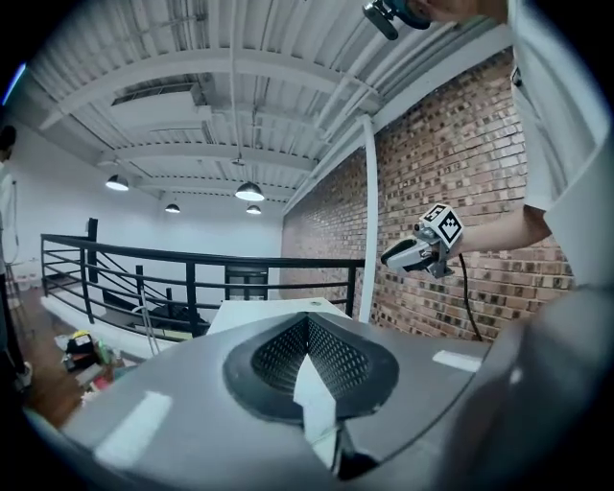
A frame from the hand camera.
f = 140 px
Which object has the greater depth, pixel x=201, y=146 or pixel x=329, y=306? pixel x=201, y=146
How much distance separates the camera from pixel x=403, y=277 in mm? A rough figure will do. 1029
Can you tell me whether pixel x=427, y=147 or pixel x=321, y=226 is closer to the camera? pixel x=427, y=147
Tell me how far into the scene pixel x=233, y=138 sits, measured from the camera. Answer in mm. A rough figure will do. 2271
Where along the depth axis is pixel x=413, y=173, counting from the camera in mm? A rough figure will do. 953
